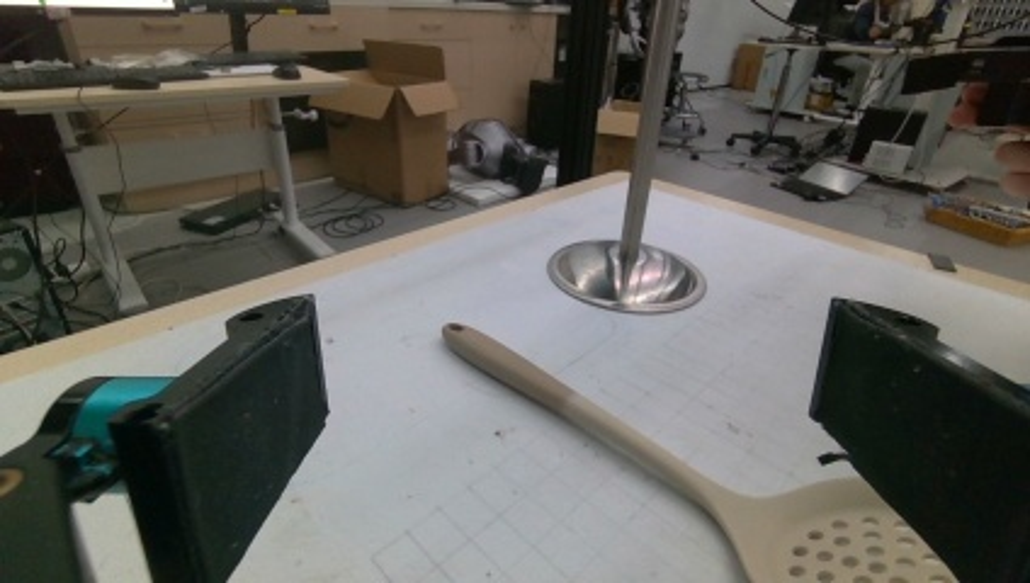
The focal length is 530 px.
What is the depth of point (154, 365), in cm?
35.0
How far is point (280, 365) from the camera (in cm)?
7.7
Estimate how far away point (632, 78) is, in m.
3.626
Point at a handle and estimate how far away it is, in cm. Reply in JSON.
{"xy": [487, 355], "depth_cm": 35.7}
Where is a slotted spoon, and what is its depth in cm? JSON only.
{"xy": [819, 533], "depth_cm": 26.1}
